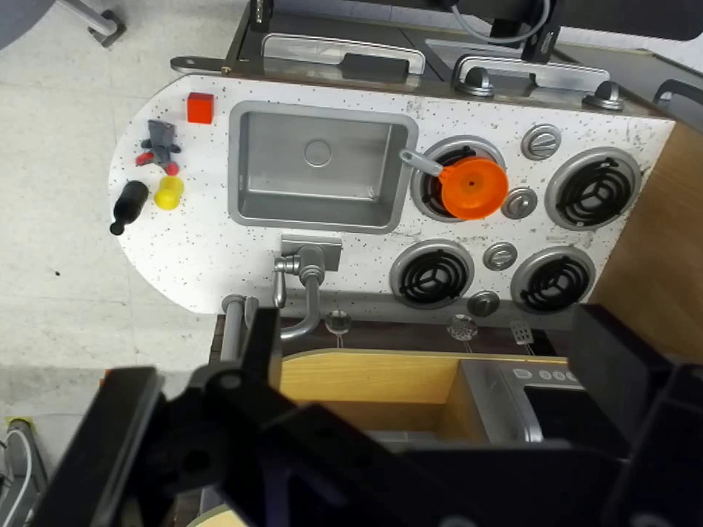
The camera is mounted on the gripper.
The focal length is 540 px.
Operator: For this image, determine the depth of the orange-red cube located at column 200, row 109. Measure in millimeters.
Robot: I'd estimate 677 millimeters.
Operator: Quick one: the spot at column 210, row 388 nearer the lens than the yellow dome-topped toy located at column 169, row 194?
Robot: Yes
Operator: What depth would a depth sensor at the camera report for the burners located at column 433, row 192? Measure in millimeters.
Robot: That's 784 millimeters.
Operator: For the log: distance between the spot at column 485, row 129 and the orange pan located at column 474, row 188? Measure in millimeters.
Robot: About 80 millimeters apart.
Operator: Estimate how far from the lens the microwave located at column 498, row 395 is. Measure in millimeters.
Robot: Looks like 679 millimeters.
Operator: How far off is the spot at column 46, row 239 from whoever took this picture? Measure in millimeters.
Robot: About 1421 millimeters from the camera.
